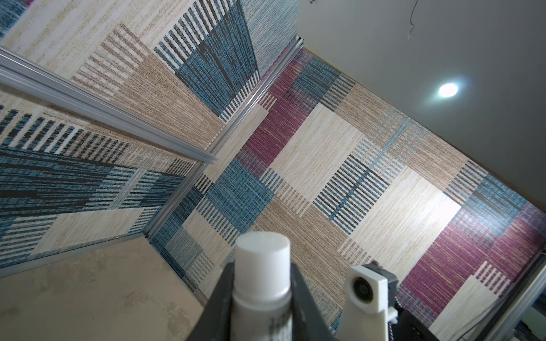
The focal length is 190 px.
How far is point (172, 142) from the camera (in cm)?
49.6
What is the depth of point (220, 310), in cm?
6.8
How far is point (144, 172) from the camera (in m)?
0.575
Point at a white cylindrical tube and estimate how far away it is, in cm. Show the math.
Pixel: (262, 294)
Edges: (233, 286), (290, 286)
Size in the image = 290 - 233 = 57 px
Real size ≈ 2.2 cm
Depth = focal length · real size / size in the image = 190 · 2.2 / 57 = 7.3 cm
